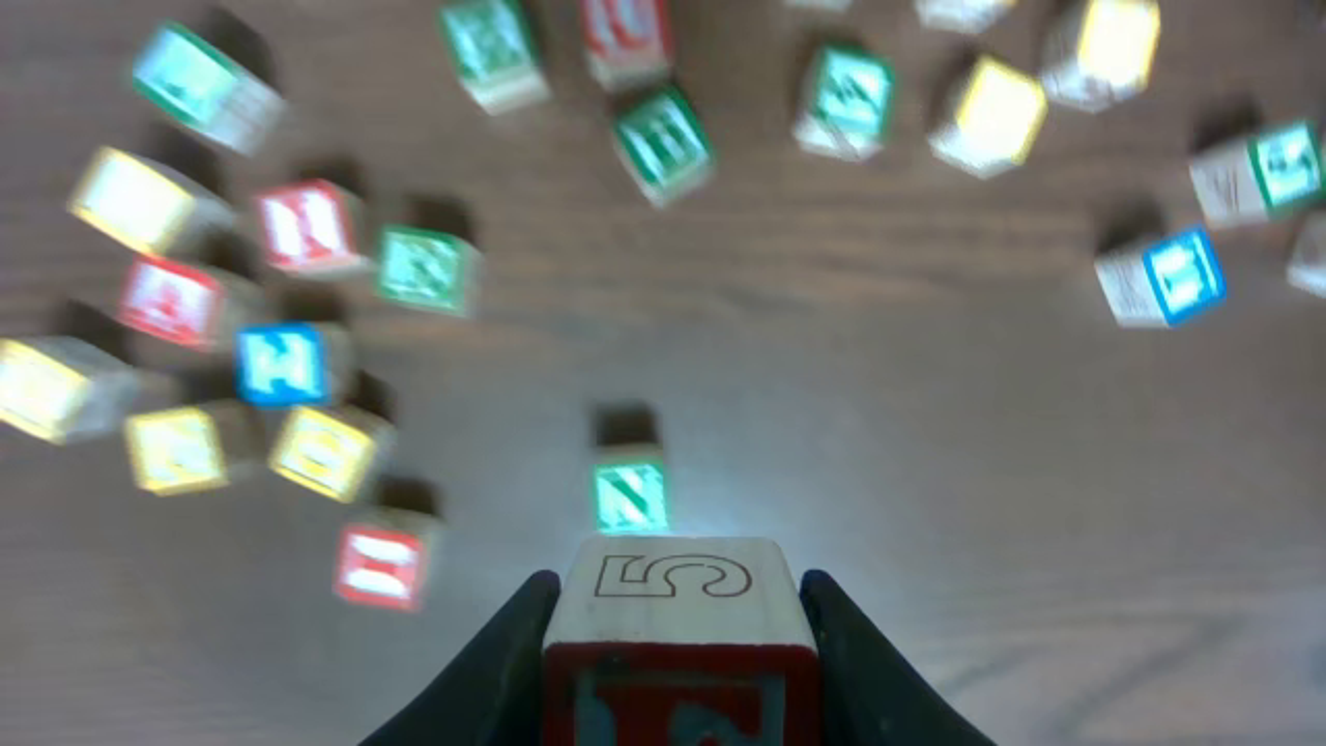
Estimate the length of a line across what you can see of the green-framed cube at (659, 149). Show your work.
True size ~ 3.4 cm
Edges: (629, 168), (702, 124)
Apparent size = sqrt((702 - 629)**2 + (168 - 124)**2) = 85 px
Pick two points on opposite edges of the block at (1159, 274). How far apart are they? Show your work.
True size ~ 3.7 cm
Edges: (1149, 241), (1176, 323)
Apparent size = sqrt((1176 - 1149)**2 + (323 - 241)**2) = 86 px
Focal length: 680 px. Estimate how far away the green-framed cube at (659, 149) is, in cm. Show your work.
Distance from the camera = focal length * true size / apparent size = 680 * 3.4 / 85 = 27.2 cm
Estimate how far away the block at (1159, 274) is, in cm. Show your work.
Distance from the camera = focal length * true size / apparent size = 680 * 3.7 / 86 = 29.3 cm
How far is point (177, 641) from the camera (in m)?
0.301
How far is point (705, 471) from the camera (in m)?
0.308
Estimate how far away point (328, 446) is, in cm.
26.8
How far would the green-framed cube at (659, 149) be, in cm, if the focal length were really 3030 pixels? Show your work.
Distance from the camera = focal length * true size / apparent size = 3030 * 3.4 / 85 = 121.2 cm
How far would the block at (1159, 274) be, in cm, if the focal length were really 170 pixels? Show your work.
Distance from the camera = focal length * true size / apparent size = 170 * 3.7 / 86 = 7.3 cm
